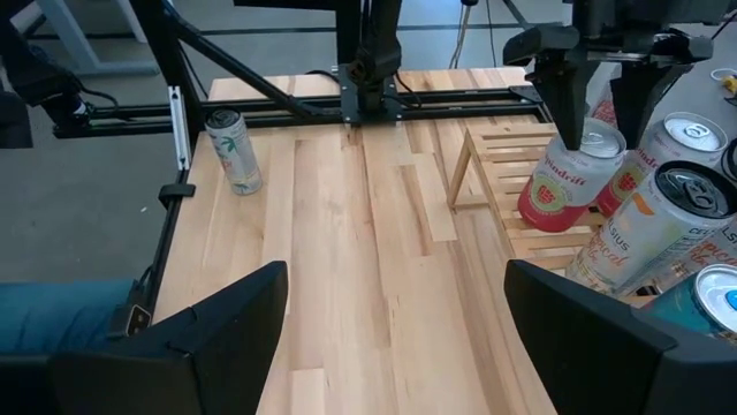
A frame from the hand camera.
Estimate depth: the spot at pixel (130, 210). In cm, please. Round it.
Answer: 167
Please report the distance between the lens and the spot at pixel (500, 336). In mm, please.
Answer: 521
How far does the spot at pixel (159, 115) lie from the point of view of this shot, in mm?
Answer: 782
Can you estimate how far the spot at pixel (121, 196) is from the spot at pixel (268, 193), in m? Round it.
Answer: 1.43
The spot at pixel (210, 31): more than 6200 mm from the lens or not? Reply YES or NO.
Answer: NO
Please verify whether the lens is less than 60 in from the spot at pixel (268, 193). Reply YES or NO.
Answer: YES
